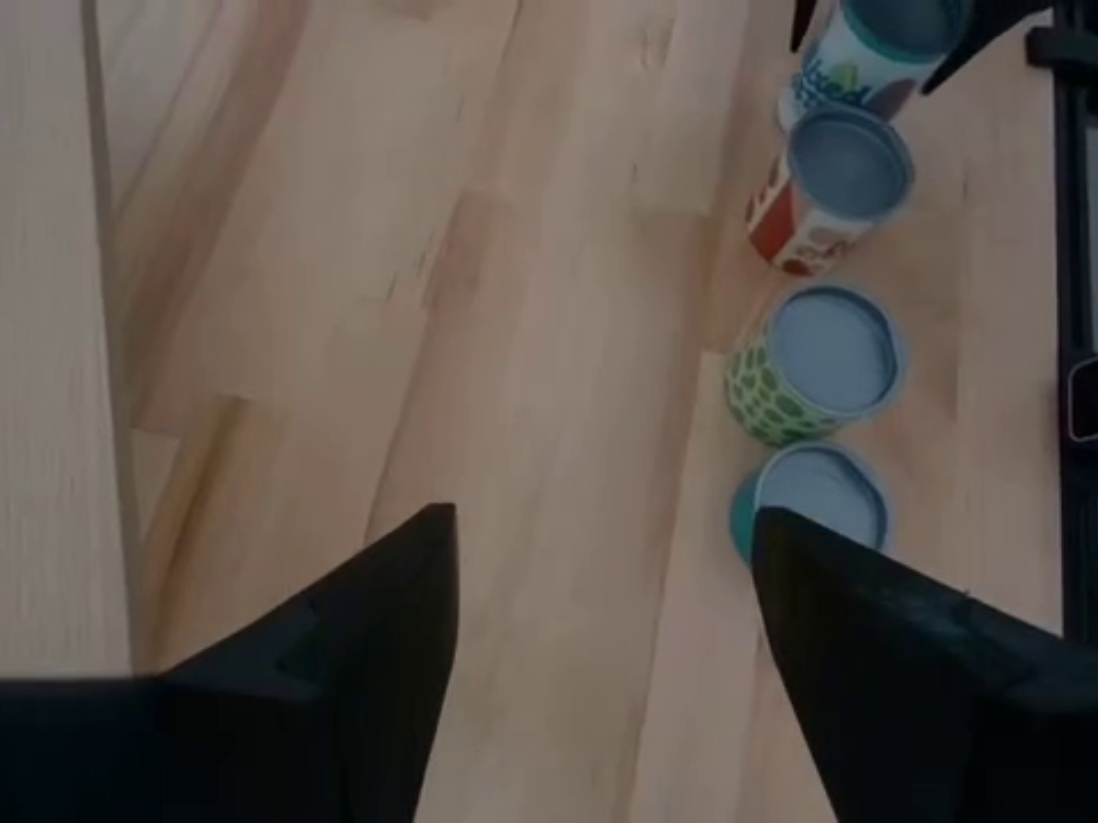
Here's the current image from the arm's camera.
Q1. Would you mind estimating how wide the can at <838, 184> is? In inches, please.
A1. 2.2 in.

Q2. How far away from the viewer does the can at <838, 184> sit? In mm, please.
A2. 356 mm.

